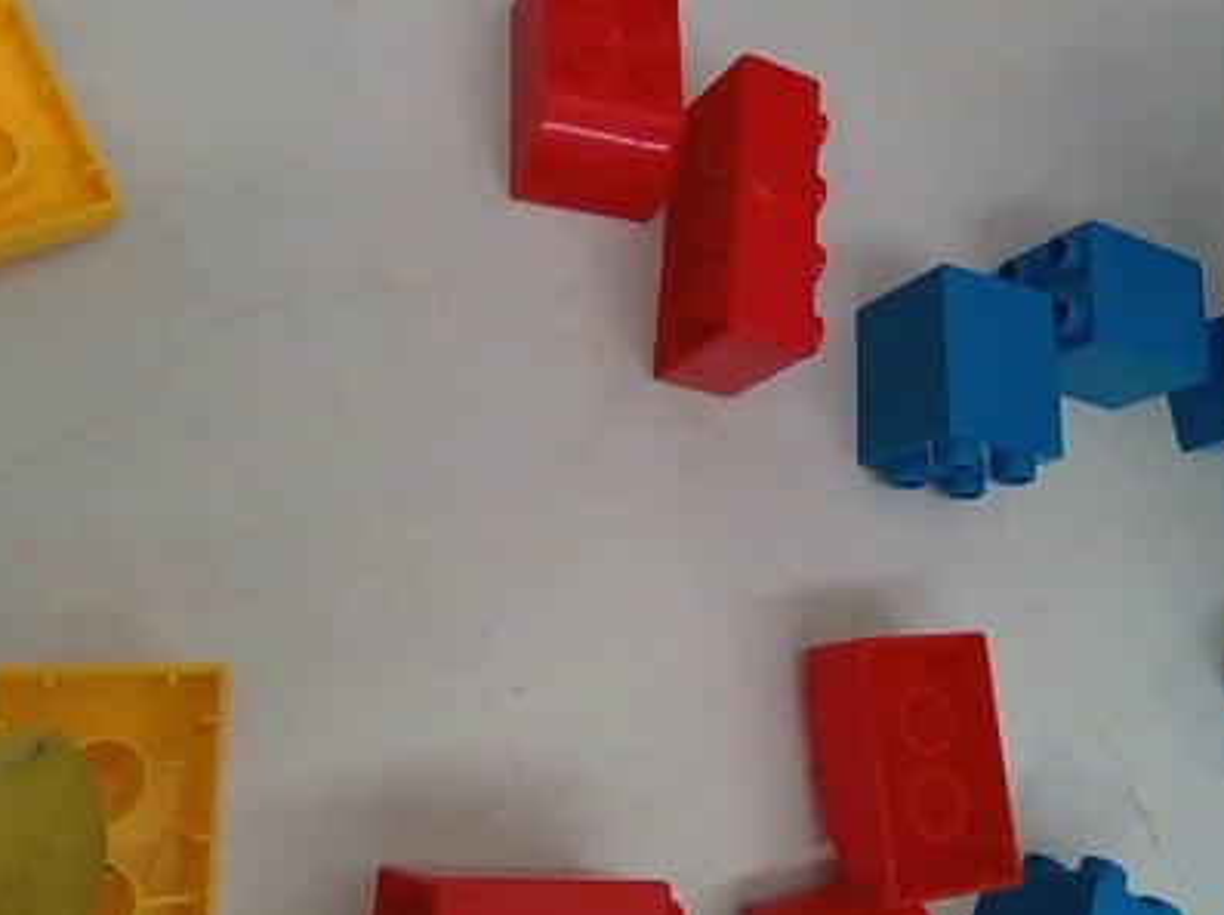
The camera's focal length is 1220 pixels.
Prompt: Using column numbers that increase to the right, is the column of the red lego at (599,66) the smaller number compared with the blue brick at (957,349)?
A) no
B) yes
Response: B) yes

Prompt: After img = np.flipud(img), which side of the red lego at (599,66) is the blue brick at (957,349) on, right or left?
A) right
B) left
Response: A) right

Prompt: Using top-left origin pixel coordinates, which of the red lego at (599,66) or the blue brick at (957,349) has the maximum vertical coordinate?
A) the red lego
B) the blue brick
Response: B) the blue brick

